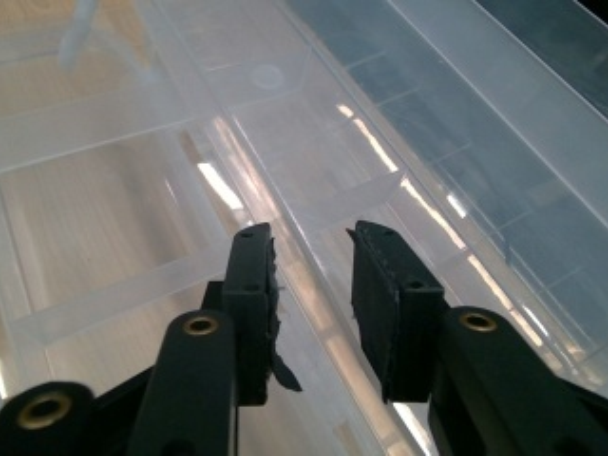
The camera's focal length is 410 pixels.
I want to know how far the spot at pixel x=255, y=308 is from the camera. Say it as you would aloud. Three inches
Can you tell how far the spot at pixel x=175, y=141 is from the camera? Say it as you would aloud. Thirteen inches
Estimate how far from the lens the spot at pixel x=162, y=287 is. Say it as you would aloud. Eleven inches
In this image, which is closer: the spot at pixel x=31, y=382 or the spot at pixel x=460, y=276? The spot at pixel x=31, y=382
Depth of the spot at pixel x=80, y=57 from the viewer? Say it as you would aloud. Fifteen inches
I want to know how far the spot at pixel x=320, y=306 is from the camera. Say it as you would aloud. Twelve inches
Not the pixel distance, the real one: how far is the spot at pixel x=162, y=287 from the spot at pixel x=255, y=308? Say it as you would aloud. Nine inches
